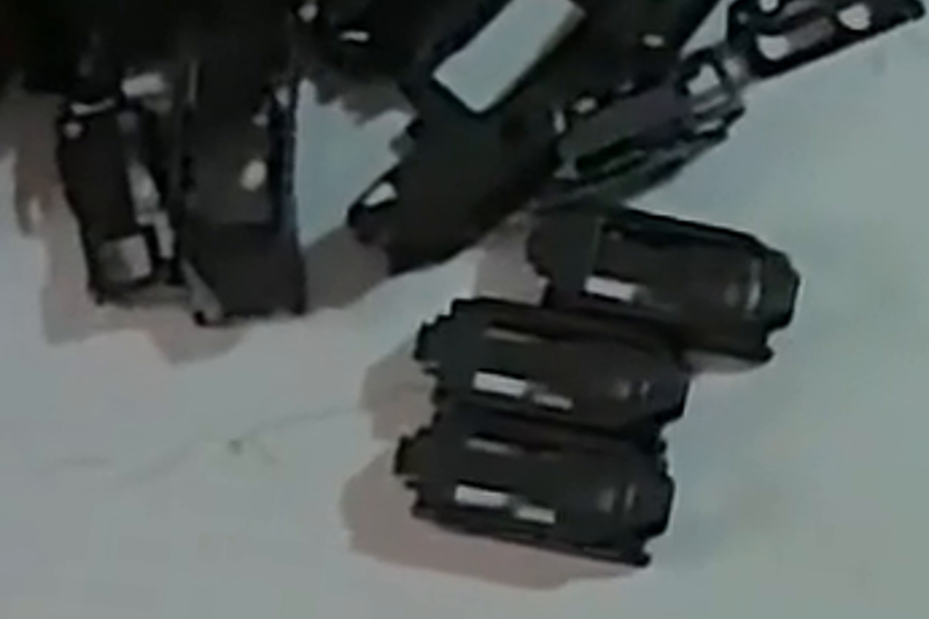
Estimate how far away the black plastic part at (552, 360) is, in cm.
35.0
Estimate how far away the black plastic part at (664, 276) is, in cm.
35.4
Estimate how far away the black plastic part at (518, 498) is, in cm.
34.5
